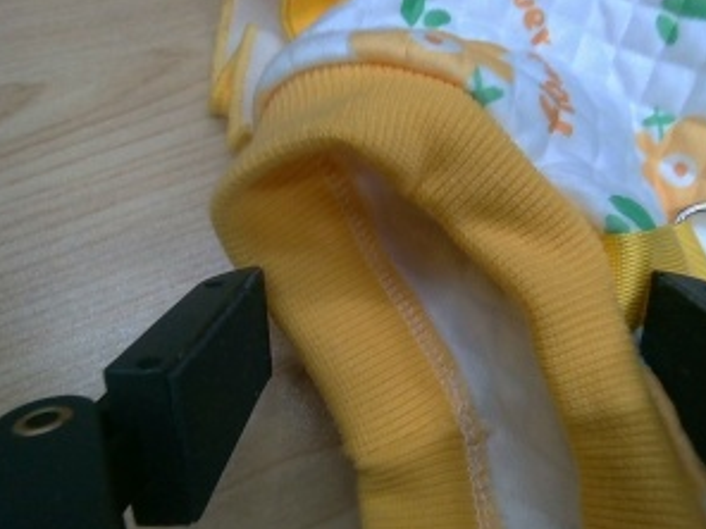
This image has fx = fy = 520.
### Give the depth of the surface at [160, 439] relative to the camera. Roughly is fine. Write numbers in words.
Six centimetres

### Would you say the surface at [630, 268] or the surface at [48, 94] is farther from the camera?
The surface at [48, 94]

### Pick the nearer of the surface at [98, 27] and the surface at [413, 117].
The surface at [413, 117]

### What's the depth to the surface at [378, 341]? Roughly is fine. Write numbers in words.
Nine centimetres

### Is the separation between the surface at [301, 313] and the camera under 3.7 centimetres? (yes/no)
No

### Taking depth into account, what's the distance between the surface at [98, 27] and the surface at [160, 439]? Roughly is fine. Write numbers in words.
Thirteen centimetres

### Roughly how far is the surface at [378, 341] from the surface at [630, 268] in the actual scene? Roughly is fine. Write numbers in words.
Five centimetres

